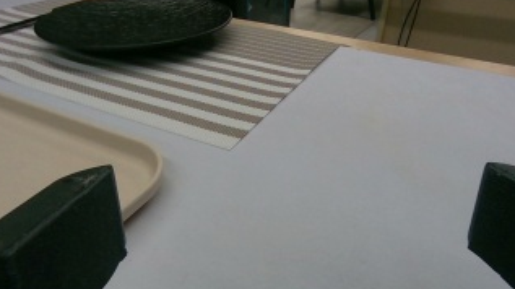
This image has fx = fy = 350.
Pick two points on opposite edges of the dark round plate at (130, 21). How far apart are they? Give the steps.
Real span ≈ 20.5 cm
Opposite edges: (34, 28), (230, 16)
Span in the image = √((230 − 34)² + (28 − 16)²) = 196 px
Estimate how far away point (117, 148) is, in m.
0.225
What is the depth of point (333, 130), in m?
0.259
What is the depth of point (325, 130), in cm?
25.9
